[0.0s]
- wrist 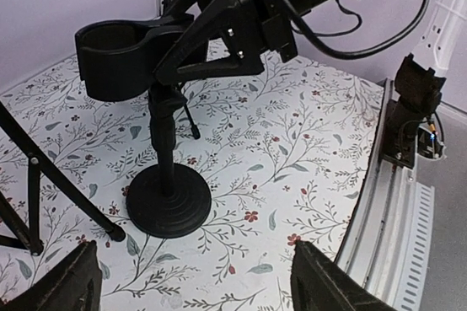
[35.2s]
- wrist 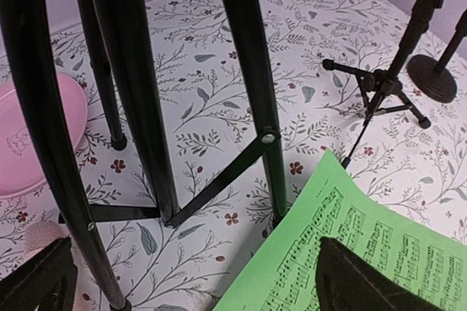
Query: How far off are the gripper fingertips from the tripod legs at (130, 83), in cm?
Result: 7.6cm
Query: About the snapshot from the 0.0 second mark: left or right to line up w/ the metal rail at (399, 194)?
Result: right
